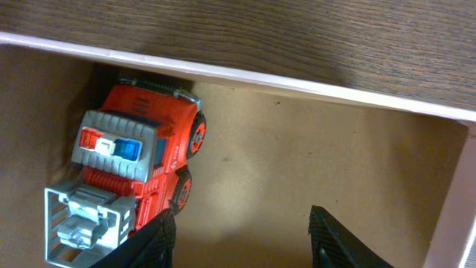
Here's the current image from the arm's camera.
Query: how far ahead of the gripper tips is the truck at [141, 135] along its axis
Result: approx. 1.6 in
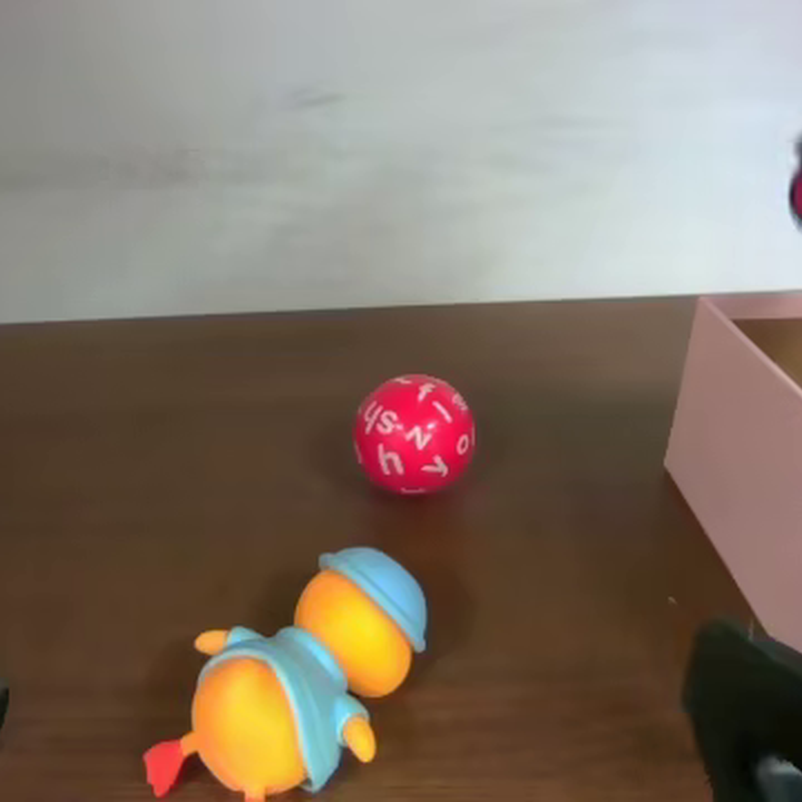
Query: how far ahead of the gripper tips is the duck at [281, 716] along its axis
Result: approx. 3.8 in
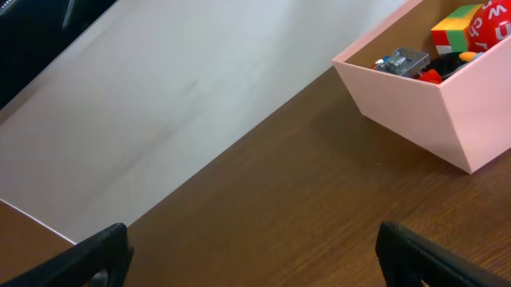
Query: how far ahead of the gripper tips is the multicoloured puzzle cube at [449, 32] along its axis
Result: approx. 11.3 in
